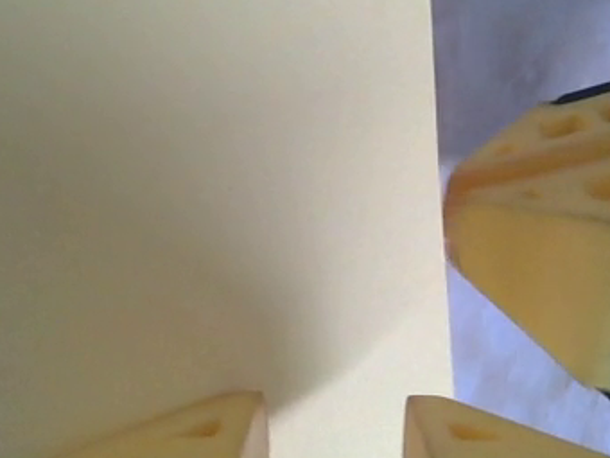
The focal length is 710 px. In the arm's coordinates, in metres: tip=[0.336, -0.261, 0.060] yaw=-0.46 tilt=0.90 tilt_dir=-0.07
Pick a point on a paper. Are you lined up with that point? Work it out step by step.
Paper: pixel (128, 94)
Spot straight below the gripper: (254, 392)
Error right in the image ~ -0.016 m
Error up in the image ~ 0.044 m
Image right, in the arm's axes = (cos(yaw), sin(yaw)) = (cos(-0.46), sin(-0.46)) = (0.896, -0.444)
Image up, in the arm's axes = (-sin(yaw), cos(yaw)) = (0.444, 0.896)
Move = error right * image right + error up * image up = -0.016 * (0.896, -0.444) + 0.044 * (0.444, 0.896) = (0.005, 0.047) m
Goal = tip + move = (0.336, -0.261) + (0.005, 0.047) = (0.341, -0.214) m
Length of the move = sqrt(0.005**2 + 0.047**2) = 0.047 m
Lined up (within 0.02 m)? 0.047 >= 0.02, so no
